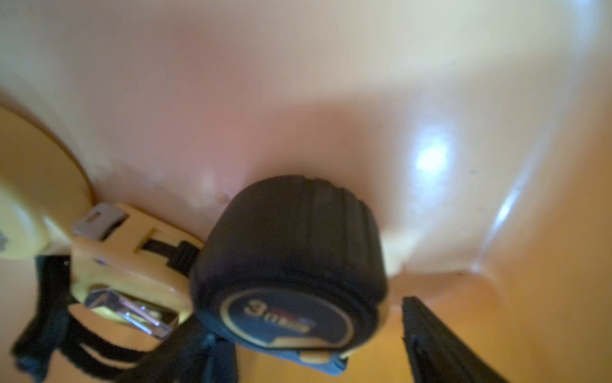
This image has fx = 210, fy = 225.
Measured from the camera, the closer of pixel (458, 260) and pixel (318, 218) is pixel (318, 218).
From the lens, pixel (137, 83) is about 6.7 centimeters away.
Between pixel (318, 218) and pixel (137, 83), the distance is 6.9 centimeters.
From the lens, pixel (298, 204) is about 6.6 centimeters away.
